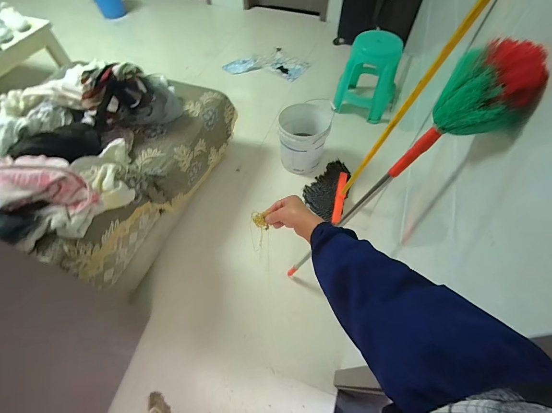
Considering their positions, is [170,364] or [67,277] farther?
[170,364]

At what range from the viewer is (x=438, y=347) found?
0.217 metres

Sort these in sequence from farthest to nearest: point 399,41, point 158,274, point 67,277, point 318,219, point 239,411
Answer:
point 399,41 → point 158,274 → point 239,411 → point 67,277 → point 318,219

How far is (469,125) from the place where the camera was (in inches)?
16.46

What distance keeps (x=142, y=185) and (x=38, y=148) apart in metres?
0.496

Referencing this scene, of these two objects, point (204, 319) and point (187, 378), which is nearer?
point (187, 378)

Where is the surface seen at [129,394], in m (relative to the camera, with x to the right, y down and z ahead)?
(-0.585, 0.754, 1.088)

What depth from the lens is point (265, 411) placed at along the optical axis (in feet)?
3.479

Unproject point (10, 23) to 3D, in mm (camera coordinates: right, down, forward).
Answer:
(-1805, -1244, 1846)

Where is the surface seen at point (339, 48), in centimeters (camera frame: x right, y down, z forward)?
(56.9, -141.5, 243.1)

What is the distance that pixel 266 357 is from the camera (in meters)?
1.158

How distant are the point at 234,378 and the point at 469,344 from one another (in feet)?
3.787

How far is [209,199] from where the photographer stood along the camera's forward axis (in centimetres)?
150.5

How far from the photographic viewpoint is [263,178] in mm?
1645

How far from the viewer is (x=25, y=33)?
6.128 feet

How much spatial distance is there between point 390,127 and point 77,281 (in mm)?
1190

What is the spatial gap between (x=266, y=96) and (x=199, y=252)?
4.496ft

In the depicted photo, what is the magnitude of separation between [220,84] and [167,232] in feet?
4.608

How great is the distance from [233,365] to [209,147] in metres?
1.064

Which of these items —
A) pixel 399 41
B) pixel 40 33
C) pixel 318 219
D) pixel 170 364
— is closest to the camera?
pixel 318 219

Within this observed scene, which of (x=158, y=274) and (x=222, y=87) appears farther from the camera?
(x=222, y=87)

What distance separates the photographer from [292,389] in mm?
1090

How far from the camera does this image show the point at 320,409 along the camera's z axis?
1.057m
